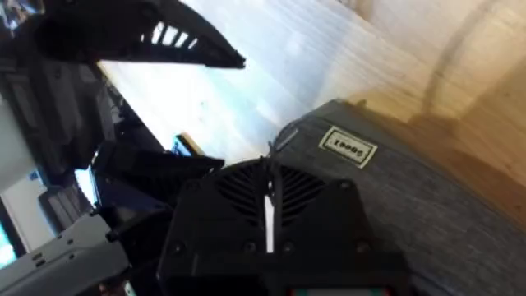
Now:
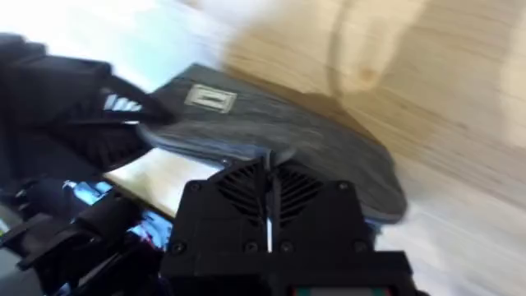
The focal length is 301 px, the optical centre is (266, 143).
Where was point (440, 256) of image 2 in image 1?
out of view
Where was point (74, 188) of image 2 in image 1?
hidden
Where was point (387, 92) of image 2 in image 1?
out of view
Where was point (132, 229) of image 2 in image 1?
hidden
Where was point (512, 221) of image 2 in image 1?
out of view
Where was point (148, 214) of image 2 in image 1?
hidden
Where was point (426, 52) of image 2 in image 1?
out of view
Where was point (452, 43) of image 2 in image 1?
out of view
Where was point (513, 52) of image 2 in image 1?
out of view
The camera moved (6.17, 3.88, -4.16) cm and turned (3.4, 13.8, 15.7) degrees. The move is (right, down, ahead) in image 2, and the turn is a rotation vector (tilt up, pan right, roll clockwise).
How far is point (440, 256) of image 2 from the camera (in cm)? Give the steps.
Same point in image 1: out of view, so can't triangulate
Depth ≈ 28.1 cm
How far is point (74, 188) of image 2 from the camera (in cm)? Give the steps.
Same point in image 1: hidden, so can't triangulate
Depth ≈ 48.4 cm
